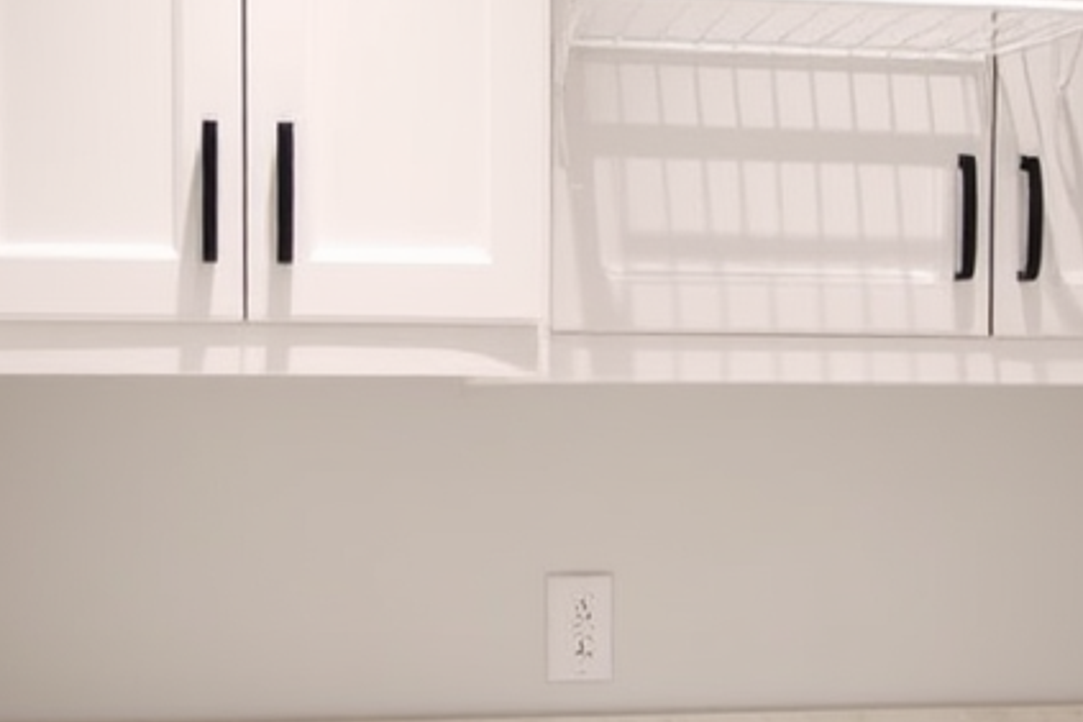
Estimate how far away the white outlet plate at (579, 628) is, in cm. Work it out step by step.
Opposite edges: (579, 572), (579, 684)
Physical span ≈ 13.1 cm
Span in the image = 684 − 572 = 112 px
Focal length ≈ 2300 px
Depth = focal length × physical span / span in the image = 2300 × 13.1 / 112 = 269.0 cm
